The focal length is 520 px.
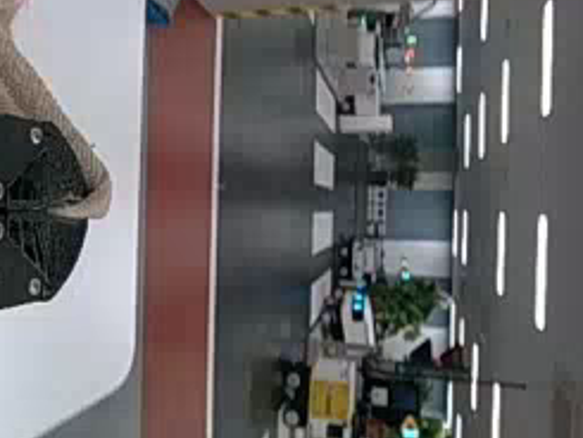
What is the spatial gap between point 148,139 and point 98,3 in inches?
76.70

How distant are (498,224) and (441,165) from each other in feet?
22.38

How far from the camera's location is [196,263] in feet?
9.80

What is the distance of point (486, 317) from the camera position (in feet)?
31.52

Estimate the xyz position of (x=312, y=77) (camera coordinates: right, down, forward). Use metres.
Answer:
(0.261, -1.787, 6.501)

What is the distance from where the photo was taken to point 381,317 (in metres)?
8.80

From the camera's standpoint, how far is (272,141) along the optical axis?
4614mm

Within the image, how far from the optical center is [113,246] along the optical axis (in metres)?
0.52

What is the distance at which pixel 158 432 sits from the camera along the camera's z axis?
2565 millimetres

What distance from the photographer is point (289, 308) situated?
17.962ft

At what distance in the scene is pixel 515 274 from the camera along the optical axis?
7.44 m

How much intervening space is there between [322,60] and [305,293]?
3060 mm

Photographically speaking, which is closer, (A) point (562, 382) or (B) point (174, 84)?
(B) point (174, 84)

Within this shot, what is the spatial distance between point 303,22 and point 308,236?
255.6cm

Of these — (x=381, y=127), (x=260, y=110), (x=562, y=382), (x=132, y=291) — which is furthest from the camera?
(x=381, y=127)

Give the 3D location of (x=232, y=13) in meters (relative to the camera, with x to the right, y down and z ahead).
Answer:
(-0.345, -1.185, 2.925)

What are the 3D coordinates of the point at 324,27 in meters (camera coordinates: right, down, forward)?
(0.432, -2.538, 6.811)

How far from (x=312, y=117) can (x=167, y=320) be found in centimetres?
442.6

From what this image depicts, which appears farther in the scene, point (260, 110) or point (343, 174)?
point (343, 174)

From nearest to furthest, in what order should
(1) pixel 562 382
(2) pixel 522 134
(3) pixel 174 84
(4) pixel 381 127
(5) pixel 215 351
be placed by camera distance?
(3) pixel 174 84
(5) pixel 215 351
(1) pixel 562 382
(2) pixel 522 134
(4) pixel 381 127

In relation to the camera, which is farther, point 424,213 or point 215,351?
point 424,213

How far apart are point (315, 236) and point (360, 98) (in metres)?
3.39

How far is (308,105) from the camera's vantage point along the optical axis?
247.91 inches
